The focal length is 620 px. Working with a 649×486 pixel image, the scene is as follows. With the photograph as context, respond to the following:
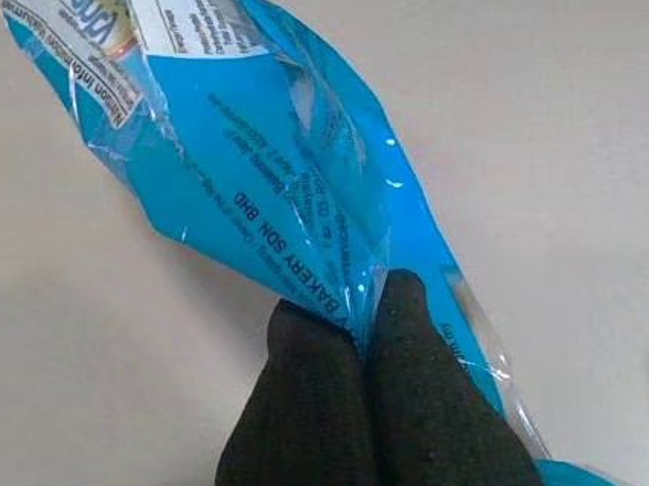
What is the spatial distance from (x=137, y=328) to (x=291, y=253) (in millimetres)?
113

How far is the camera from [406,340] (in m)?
0.075

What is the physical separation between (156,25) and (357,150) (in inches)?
1.75

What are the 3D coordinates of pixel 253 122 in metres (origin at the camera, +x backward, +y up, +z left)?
(-0.103, 0.020, 0.012)

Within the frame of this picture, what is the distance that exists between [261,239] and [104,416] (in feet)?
0.333

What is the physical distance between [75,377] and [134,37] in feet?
0.340

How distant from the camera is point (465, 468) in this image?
6.0 cm

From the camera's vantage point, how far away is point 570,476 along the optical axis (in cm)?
8.8

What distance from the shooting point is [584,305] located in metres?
0.181

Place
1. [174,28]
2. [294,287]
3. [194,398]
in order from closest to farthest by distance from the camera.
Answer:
[294,287], [174,28], [194,398]

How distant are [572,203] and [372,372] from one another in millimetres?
164

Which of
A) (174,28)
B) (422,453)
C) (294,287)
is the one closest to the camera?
(422,453)

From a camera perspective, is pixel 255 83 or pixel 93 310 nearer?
pixel 255 83

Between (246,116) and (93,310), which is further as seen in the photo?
(93,310)

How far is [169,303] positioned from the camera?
19.2 centimetres

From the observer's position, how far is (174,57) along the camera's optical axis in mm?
111

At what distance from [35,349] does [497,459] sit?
0.525 feet

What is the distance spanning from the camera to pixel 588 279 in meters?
0.190

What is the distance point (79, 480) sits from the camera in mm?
151

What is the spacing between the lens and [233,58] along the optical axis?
113mm

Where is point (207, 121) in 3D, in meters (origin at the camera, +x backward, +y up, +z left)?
(-0.102, 0.020, 0.019)

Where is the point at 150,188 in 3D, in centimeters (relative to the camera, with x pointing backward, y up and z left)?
(-10.0, 0.9, 2.8)

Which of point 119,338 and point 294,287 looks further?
point 119,338
